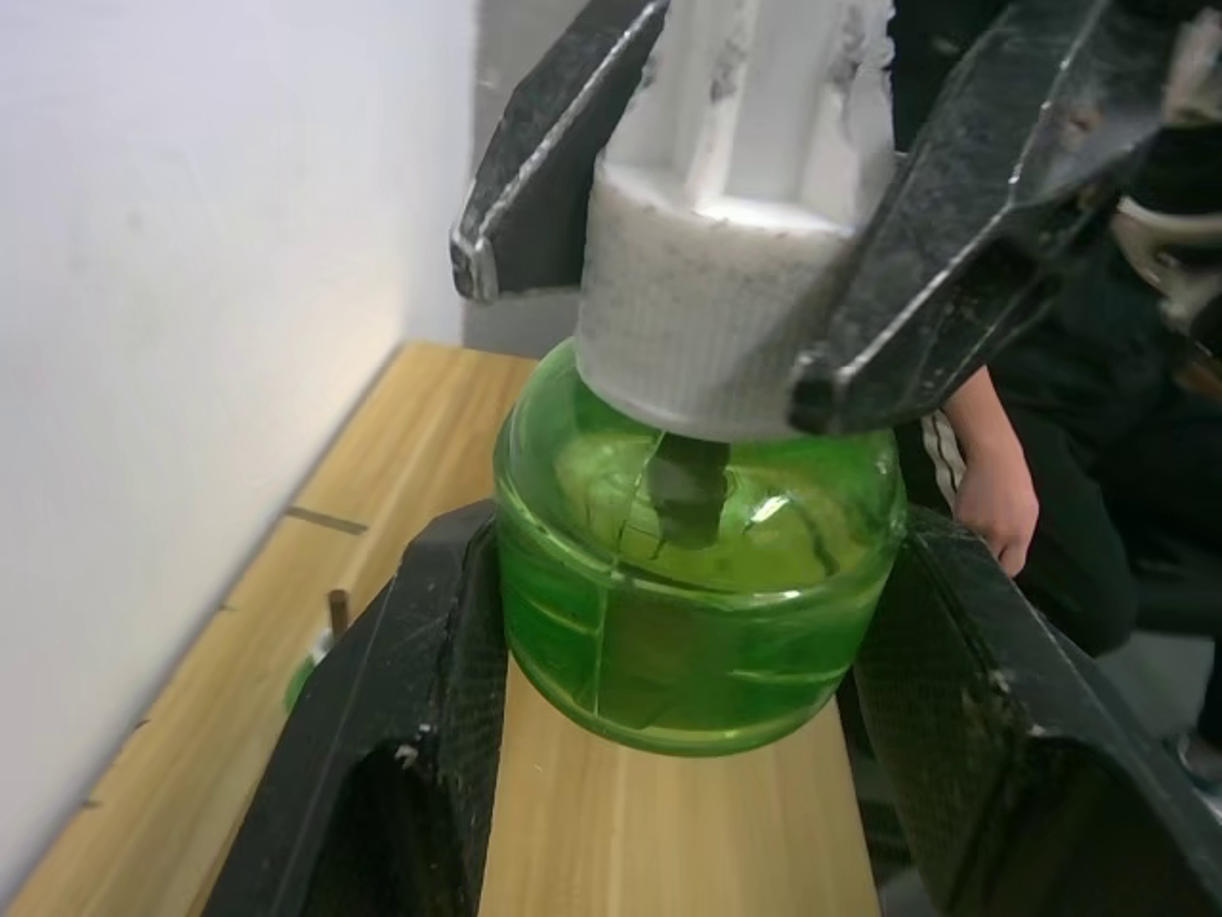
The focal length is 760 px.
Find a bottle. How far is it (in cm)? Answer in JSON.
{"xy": [694, 581], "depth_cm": 6.4}
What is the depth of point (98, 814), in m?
0.27
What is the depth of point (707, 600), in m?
0.07
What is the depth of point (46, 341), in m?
0.23
